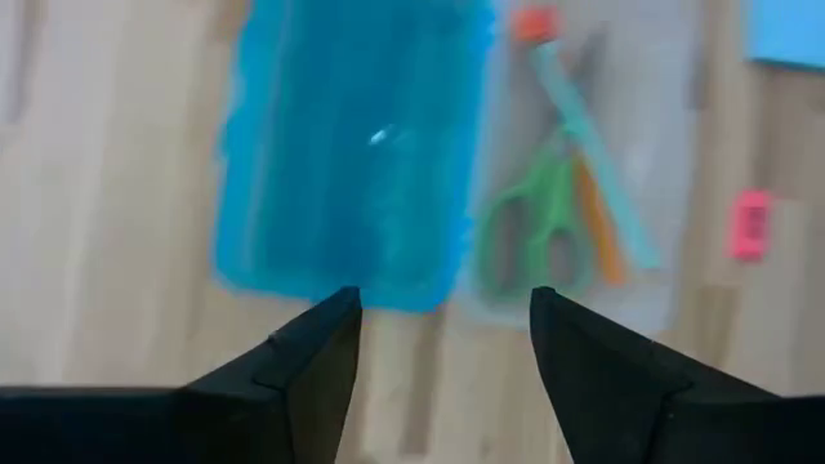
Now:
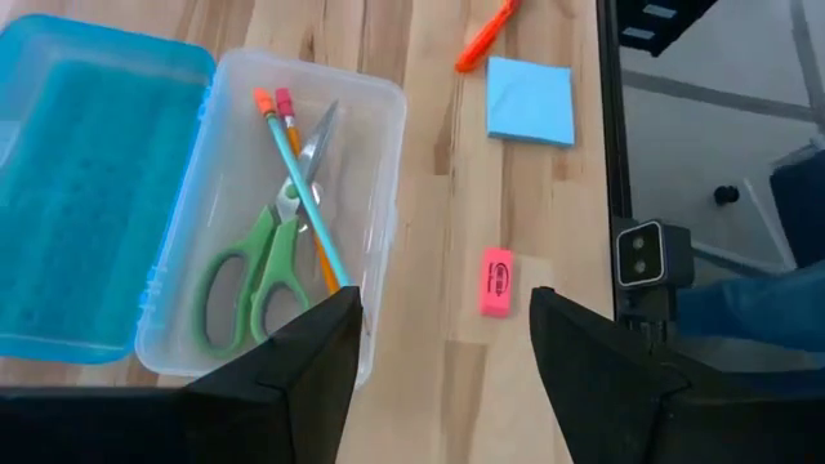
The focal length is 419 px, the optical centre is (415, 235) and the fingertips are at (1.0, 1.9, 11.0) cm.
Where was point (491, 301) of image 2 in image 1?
[744, 246]
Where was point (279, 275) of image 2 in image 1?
[558, 220]
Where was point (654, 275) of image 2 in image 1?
out of view
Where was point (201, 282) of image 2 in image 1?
[485, 229]
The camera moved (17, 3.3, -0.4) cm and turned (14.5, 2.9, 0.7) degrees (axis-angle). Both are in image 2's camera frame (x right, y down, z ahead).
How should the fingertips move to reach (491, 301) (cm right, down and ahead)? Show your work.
Match in image 1: (744, 246)
Lens distortion: small
With the camera's turn undone = (744, 246) rotated by (-14.5, -2.9, -0.7) degrees = (723, 349)
Parallax in x = 723 - 491 = 232 px
Pixels from centre = 723 - 415 = 308 px
Depth = (focal length × move right - pixels from centre × move ahead) / parallax = (419 × 17 - 308 × (-0.4)) / 232 = (7123 - (-123.2)) / 232 = 7246.2 / 232 = 31.2 cm
Right of the camera = (x - centre x) × depth / focal length = (491 - 415) × 31.2 / 419 = 5.7 cm
Down from the camera = (y - centre y) × depth / focal length = (301 - 235) × 31.2 / 419 = 4.9 cm
Offset = (right, down, depth) - fingertips = (5.7, 4.9, 31.2) - (1.0, 1.9, 11.0) = (4.7, 3.0, 20.2) cm
Would the fingertips close on that exact spot? no
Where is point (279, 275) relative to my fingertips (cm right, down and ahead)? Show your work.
Match in image 1: (558, 220)
Lens distortion: small
With the camera's turn undone = (558, 220) rotated by (-14.5, -2.9, -0.7) degrees = (538, 325)
Parallax in x = 538 - 279 = 259 px
Pixels from centre = 538 - 415 = 123 px
Depth = (focal length × move right - pixels from centre × move ahead) / parallax = (419 × 17 - 123 × (-0.4)) / 259 = (7123 - (-49.2)) / 259 = 7172.2 / 259 = 27.7 cm
Right of the camera = (x - centre x) × depth / focal length = (279 - 415) × 27.7 / 419 = -9.0 cm
Down from the camera = (y - centre y) × depth / focal length = (275 - 235) × 27.7 / 419 = 2.6 cm
Offset = (right, down, depth) - fingertips = (-9.0, 2.6, 27.7) - (1.0, 1.9, 11.0) = (-10.0, 0.7, 16.7) cm
Would the fingertips close on that exact spot? no
